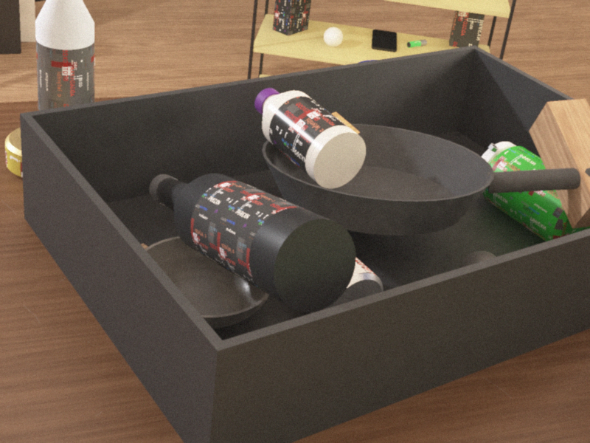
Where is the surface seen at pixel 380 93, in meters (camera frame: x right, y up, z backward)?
(0.105, 0.157, -1.183)

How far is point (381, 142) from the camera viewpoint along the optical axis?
110.5cm

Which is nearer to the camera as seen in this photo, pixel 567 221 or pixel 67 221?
pixel 67 221

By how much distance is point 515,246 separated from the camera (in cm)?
105.6

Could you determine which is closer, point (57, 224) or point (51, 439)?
point (51, 439)

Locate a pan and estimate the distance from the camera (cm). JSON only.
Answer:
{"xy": [408, 178], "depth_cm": 107.4}

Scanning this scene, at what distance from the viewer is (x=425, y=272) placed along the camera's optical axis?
0.991 meters

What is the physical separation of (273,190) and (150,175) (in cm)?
14.3

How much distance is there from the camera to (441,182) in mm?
1064

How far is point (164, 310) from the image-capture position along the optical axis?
0.732 m

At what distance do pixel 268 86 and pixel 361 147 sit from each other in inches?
6.86

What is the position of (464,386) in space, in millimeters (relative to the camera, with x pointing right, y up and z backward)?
(150, -145, -848)

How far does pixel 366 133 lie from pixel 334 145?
0.176 metres

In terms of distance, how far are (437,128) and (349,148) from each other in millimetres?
353

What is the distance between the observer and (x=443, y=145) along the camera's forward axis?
107.8 centimetres

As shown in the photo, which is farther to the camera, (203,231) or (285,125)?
(285,125)

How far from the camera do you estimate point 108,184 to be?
1.029 metres

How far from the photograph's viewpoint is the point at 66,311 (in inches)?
34.57
